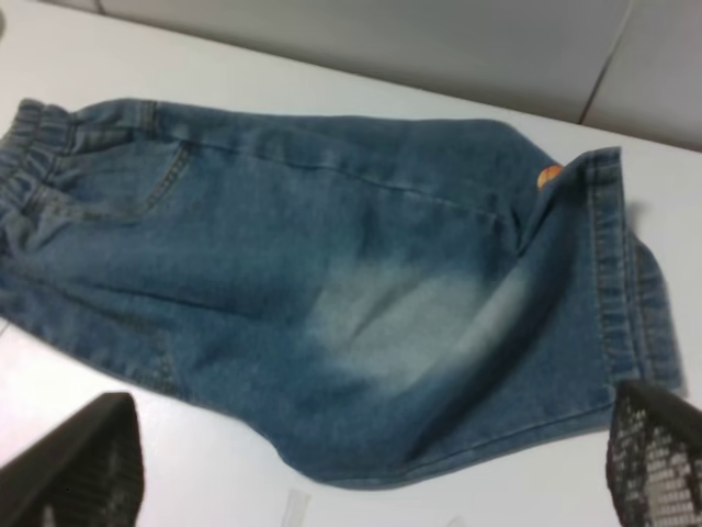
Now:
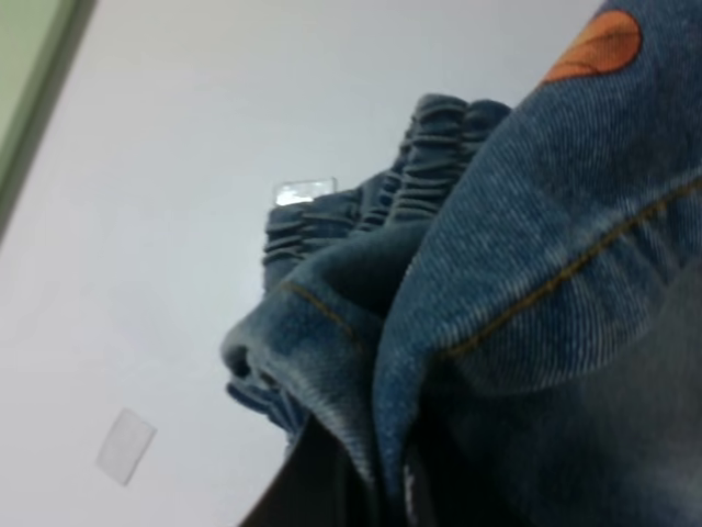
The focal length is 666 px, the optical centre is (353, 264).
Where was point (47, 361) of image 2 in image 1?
out of view
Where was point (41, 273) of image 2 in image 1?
out of view
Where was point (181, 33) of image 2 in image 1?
[58, 81]
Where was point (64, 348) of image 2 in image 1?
out of view
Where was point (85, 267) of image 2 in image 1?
out of view
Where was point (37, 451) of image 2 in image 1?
out of view
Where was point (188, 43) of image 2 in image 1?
[62, 87]
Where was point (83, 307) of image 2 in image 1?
out of view
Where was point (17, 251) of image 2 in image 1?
out of view
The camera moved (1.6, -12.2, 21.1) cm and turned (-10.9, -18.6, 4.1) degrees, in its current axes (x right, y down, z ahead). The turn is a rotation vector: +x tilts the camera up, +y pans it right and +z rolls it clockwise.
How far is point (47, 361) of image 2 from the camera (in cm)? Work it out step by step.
In image 1: out of view, so can't triangulate
Estimated depth ≈ 32.0 cm
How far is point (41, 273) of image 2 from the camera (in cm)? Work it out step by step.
In image 1: out of view, so can't triangulate
Estimated depth ≈ 33.4 cm
